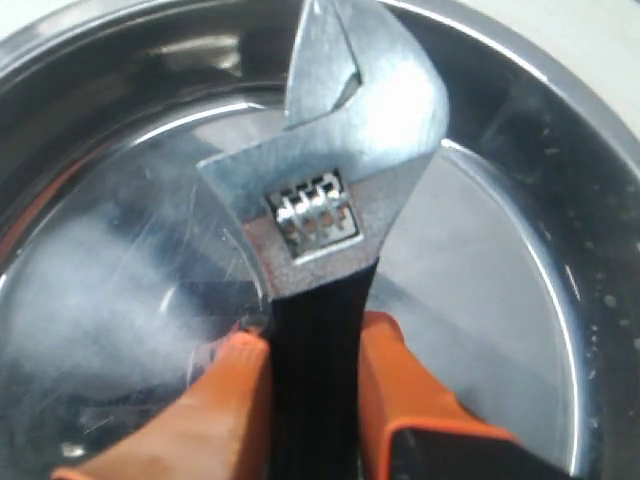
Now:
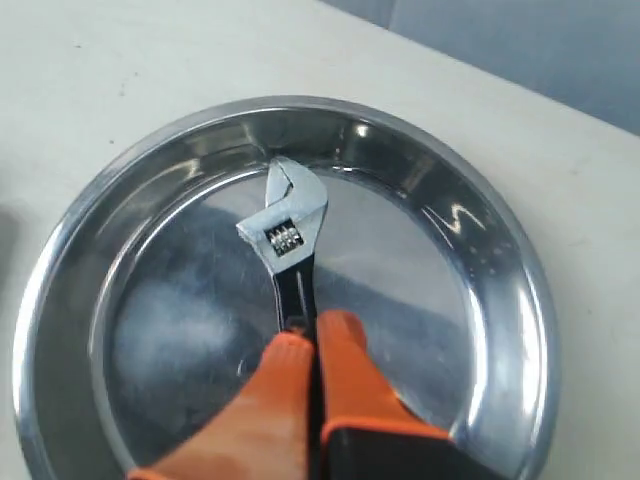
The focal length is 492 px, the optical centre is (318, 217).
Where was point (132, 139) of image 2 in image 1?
[82, 8]
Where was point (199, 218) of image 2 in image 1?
[176, 158]
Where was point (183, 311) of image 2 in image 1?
[121, 309]
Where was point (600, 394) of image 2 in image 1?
out of view
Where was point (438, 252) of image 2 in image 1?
[544, 284]
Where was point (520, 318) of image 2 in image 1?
out of view
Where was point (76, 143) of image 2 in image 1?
out of view
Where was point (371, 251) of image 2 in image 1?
[438, 263]
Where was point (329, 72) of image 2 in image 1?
out of view
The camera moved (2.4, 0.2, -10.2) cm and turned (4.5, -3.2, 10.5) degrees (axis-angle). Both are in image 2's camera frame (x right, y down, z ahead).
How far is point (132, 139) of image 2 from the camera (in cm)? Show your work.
Same point in image 1: (82, 8)
Lens distortion: small
Without the rotation = (82, 8) rotated by (-4.5, 3.2, -10.5) degrees = (92, 98)
Disparity in y = 98 - 139 = -41 px
Pixels from centre = 98 - 217 = -119 px
Depth = (focal length * move down - pixels from centre * move ahead) / disparity = (492 * 0.2 - (-119) * (-10.2)) / (-41) = (98.4 - 1213.8) / (-41) = -1115.4 / (-41) = 27.2 cm
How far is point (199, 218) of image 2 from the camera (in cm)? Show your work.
Same point in image 1: (176, 158)
Lens distortion: small
Without the rotation = (176, 158) rotated by (-4.5, 3.2, -10.5) degrees = (201, 221)
Disparity in y = 221 - 218 = 3 px, too small to triangulate
Depth by eye ≈ 26.1 cm
